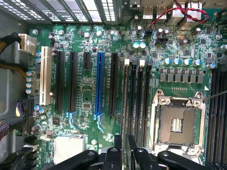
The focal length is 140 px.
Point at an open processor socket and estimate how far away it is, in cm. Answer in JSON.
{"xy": [176, 124], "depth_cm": 20.3}
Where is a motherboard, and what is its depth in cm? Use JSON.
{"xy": [85, 88], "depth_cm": 21.3}
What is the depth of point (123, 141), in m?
0.21
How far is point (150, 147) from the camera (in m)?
0.21
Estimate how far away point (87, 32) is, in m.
0.21
